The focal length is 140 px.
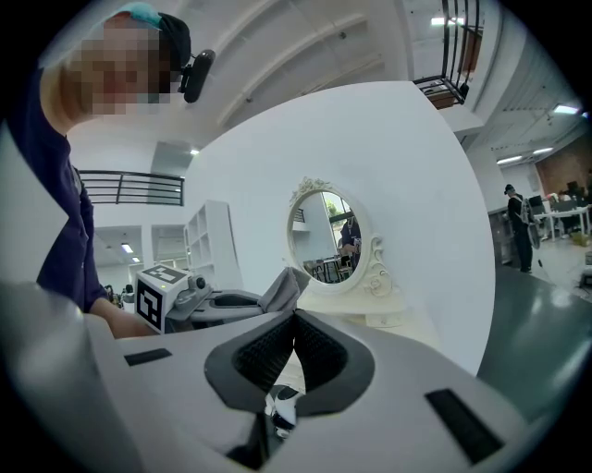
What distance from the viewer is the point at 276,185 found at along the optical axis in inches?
39.55

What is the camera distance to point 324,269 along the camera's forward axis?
80.3 centimetres

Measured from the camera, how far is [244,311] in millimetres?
155

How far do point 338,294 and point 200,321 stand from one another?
711 mm

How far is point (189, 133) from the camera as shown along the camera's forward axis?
3.216 m

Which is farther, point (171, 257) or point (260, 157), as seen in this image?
point (171, 257)

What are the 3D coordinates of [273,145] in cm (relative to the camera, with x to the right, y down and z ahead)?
(-18.2, -80.2, 102.6)

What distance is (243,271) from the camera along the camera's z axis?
1.281m

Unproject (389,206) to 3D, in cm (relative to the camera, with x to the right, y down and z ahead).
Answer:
(45.1, -16.7, 58.3)

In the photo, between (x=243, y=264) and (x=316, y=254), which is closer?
(x=316, y=254)

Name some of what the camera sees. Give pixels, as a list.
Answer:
- person (520,227)

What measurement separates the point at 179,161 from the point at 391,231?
5.432 meters

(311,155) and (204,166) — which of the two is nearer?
(311,155)

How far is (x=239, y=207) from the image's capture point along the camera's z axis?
129.6cm

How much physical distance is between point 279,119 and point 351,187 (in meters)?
0.958

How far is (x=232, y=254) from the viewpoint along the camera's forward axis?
54.22 inches

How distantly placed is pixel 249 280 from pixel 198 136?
5.245 metres

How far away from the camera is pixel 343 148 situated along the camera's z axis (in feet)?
2.291
